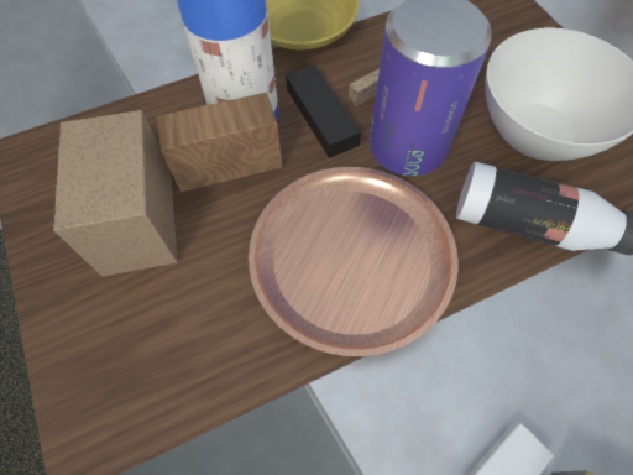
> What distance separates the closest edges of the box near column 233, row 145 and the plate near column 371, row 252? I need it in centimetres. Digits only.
2.5
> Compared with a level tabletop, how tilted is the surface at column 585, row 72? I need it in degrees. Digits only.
63
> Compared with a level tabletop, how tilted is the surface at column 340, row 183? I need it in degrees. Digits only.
30
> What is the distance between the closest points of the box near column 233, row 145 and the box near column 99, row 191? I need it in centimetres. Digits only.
0.5
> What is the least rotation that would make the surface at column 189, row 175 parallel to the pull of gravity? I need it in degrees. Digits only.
0
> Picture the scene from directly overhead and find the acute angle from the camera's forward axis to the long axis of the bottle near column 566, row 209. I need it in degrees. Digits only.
70
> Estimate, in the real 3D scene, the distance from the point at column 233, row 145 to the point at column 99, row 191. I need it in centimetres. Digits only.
10.0
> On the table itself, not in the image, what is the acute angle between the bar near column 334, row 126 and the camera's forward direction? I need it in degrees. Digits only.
25
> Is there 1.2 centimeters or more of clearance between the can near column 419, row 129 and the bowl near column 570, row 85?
Yep
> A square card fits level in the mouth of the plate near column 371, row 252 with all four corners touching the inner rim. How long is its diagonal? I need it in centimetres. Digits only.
14.2
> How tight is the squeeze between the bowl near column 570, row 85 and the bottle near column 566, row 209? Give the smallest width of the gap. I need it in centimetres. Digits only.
1.9
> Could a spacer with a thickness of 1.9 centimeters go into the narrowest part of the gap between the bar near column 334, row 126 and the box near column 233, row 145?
Yep
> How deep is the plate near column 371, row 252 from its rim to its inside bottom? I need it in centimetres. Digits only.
1.0
